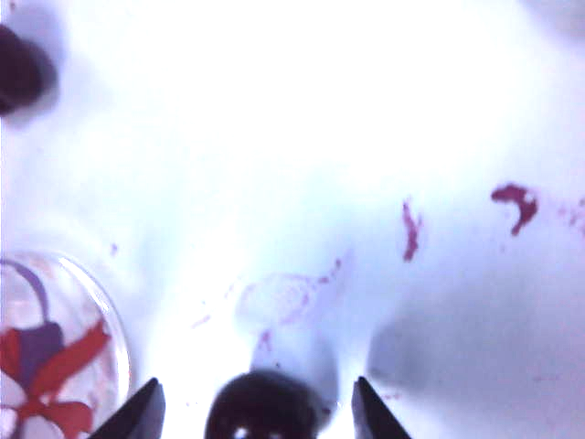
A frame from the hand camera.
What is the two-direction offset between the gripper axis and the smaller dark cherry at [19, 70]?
left: 7.7 centimeters, up: 5.4 centimeters
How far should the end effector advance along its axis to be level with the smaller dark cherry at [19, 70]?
6.7 centimeters
